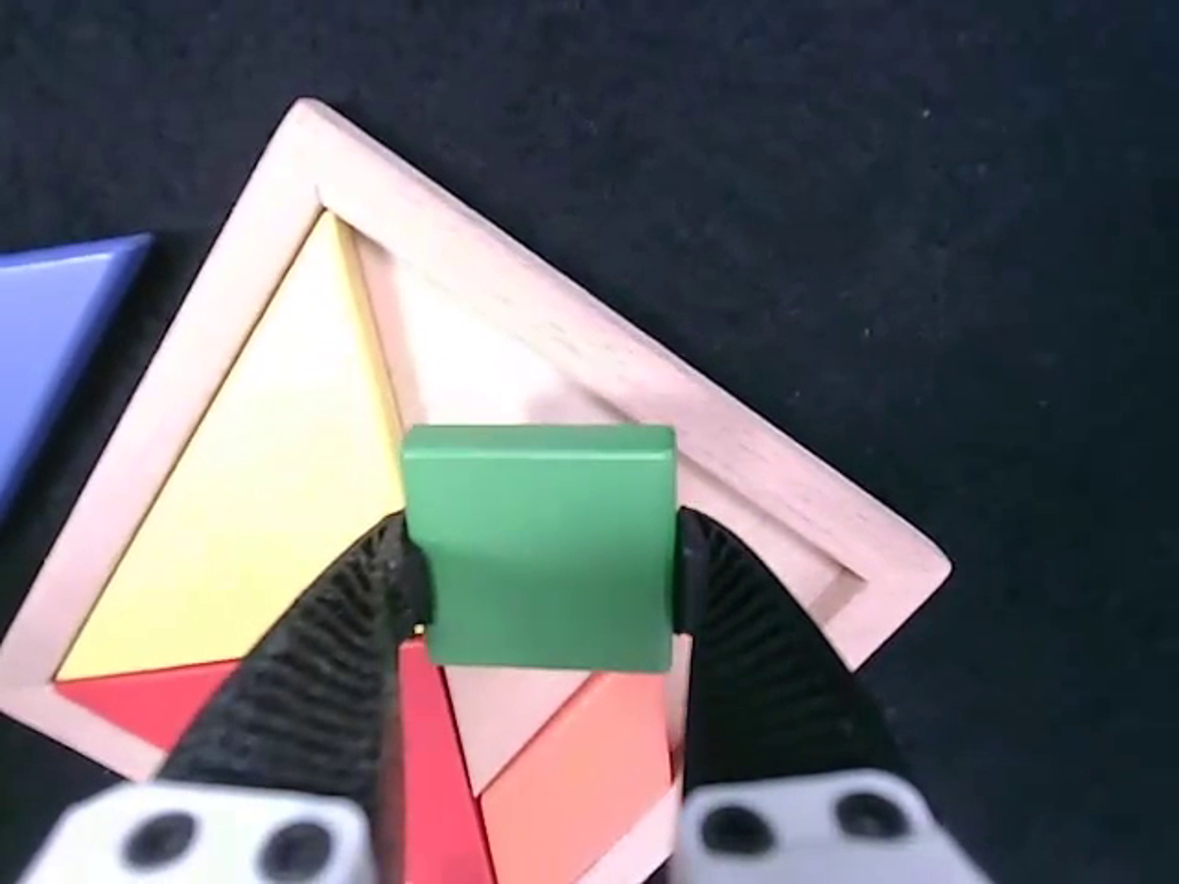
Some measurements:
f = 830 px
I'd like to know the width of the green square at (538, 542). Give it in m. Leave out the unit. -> 0.036
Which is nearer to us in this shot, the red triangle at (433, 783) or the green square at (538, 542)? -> green square
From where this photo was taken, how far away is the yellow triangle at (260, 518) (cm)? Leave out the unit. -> 13.9
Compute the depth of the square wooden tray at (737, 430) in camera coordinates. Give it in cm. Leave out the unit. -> 13.7
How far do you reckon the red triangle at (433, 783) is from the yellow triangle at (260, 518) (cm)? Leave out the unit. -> 6.4
